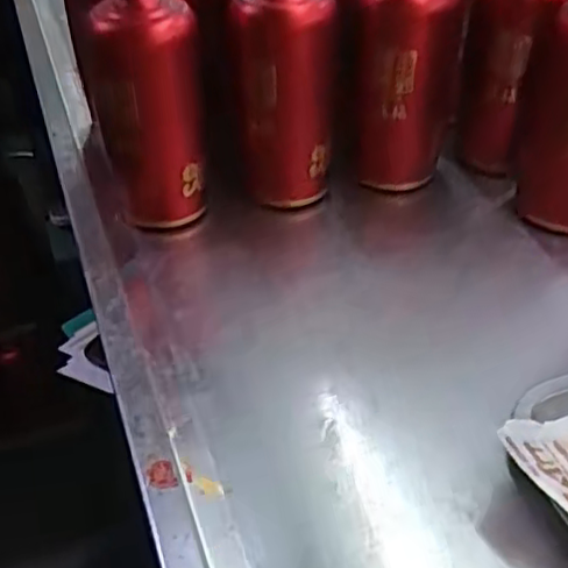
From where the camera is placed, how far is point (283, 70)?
644mm

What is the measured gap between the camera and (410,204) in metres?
0.643

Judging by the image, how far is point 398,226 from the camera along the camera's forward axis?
61.4 cm

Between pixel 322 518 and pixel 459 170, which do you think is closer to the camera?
pixel 322 518

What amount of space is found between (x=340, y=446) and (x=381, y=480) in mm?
32

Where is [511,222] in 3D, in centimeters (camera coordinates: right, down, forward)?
(18.8, -5.0, 63.2)

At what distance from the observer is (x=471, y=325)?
52.0 centimetres

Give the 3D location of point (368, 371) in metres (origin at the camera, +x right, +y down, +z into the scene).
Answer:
(0.055, 0.058, 0.491)

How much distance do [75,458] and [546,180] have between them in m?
0.938

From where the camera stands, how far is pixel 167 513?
1.323 feet

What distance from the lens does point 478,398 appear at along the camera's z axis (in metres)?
0.465

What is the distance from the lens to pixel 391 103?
0.621 m

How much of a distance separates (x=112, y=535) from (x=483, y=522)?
0.890 metres

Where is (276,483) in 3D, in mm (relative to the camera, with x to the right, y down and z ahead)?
(-4, 114, 425)

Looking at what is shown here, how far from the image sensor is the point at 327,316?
1.764 feet

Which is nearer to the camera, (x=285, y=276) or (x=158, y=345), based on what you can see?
(x=158, y=345)

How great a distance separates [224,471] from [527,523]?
17.2 centimetres

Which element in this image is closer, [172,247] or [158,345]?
[158,345]

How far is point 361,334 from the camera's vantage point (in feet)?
1.715

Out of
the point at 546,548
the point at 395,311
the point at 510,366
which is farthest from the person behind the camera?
the point at 395,311

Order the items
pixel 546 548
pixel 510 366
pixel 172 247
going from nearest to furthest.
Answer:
pixel 546 548 → pixel 510 366 → pixel 172 247

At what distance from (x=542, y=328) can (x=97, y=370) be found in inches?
20.39

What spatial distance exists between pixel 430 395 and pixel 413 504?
0.082 m
